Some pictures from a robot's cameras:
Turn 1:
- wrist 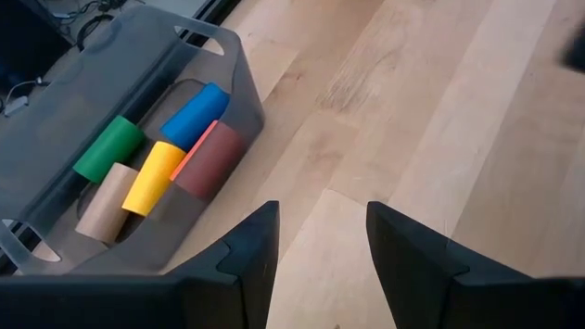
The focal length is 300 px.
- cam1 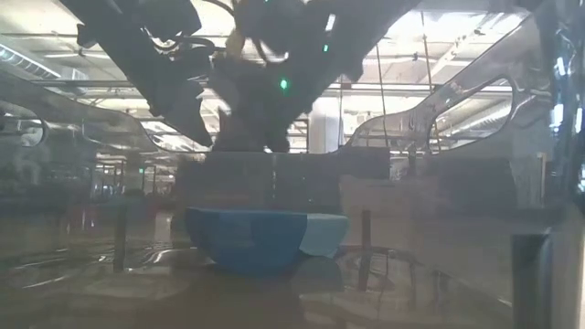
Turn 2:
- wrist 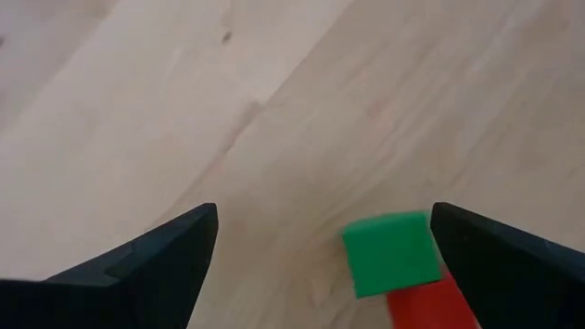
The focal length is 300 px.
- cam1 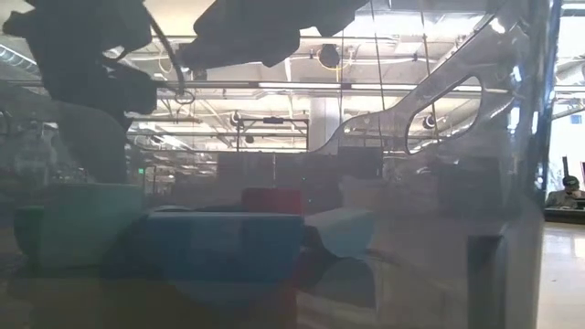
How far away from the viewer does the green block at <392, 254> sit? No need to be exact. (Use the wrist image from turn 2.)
124 millimetres
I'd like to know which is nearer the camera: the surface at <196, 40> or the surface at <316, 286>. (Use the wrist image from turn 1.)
the surface at <316, 286>
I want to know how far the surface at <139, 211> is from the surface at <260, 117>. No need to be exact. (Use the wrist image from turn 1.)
123 millimetres
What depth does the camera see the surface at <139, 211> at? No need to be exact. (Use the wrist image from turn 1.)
231 millimetres
